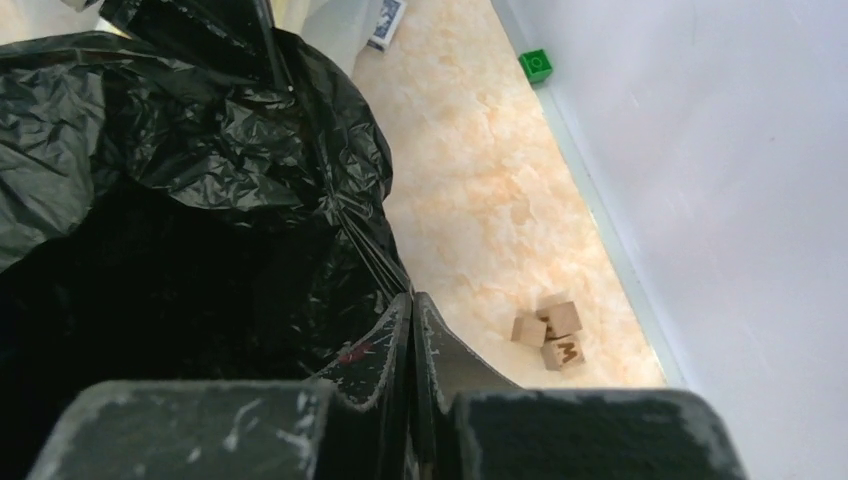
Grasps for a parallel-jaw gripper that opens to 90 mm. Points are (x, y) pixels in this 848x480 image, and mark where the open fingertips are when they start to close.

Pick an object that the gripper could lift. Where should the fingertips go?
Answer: [[532, 299], [570, 377]]

